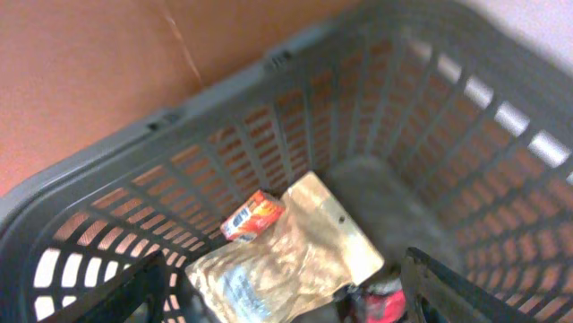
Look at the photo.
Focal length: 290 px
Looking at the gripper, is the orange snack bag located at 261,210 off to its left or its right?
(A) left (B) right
A
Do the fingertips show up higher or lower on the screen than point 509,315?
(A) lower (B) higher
B
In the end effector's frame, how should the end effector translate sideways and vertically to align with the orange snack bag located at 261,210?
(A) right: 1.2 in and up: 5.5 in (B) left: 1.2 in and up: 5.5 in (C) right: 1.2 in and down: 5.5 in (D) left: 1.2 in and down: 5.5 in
D
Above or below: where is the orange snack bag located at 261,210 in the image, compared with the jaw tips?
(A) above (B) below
A
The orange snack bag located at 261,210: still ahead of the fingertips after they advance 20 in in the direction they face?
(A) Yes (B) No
B
